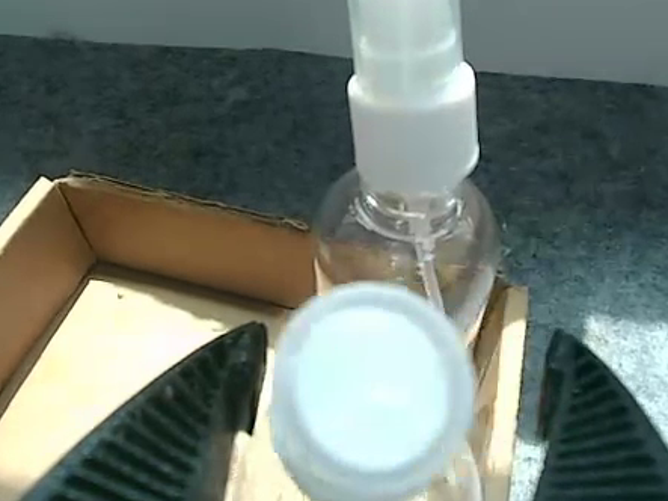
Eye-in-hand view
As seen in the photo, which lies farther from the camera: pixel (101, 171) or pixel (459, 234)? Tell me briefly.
That's pixel (101, 171).
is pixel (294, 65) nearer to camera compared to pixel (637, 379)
Nope.
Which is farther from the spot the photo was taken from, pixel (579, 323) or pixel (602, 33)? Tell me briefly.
I think pixel (602, 33).
